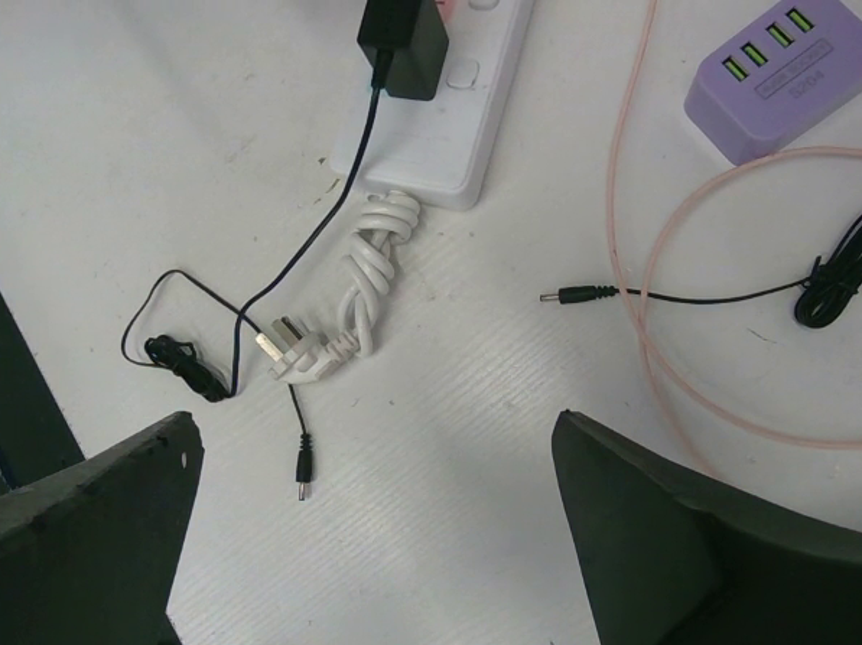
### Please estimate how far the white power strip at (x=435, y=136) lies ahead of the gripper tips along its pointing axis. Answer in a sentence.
The remaining forward travel before the fingers are even with the white power strip at (x=435, y=136) is 20.0 centimeters.

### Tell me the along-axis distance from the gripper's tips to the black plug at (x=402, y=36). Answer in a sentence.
The along-axis distance from the fingertips to the black plug at (x=402, y=36) works out to 19.0 centimeters.

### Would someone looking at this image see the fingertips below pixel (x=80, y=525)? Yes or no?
No.

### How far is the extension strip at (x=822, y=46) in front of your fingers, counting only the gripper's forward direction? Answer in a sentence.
Measured along the approach axis, the fingertips are short of the extension strip at (x=822, y=46) by 18.1 centimeters.

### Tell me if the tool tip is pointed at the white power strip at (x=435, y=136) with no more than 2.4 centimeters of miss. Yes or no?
no

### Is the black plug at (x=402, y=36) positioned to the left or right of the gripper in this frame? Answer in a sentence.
With the gripper as reference, the black plug at (x=402, y=36) sits to the right.

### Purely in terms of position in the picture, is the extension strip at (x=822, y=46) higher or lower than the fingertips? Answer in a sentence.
The extension strip at (x=822, y=46) is higher in the picture.

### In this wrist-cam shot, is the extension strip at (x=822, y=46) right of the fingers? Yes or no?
yes

